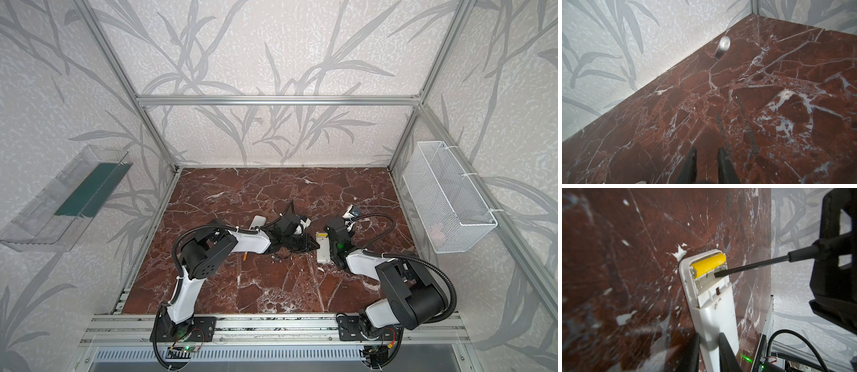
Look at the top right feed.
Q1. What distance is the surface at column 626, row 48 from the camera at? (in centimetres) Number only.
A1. 37.3

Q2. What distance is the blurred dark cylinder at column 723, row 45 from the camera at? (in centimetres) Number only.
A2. 36.0

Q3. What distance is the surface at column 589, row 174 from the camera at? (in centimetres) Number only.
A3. 27.6

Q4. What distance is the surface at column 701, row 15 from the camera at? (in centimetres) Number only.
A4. 39.8

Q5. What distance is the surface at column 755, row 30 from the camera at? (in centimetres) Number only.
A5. 33.6

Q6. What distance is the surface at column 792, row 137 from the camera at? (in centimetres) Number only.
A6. 15.1

